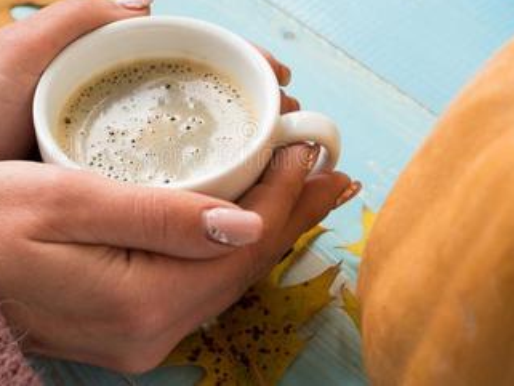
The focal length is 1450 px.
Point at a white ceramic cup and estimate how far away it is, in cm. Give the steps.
Position in the image: (189, 48)
Edges: (55, 58), (337, 132)
Apparent size = sqrt((337 - 55)**2 + (132 - 58)**2) = 292 px
Real size ~ 11.3 cm
Distance = focal length * real size / apparent size = 1450 * 11.3 / 292 = 56.1 cm
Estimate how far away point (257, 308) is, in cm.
56.8
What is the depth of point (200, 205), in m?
0.511
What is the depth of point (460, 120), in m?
0.492
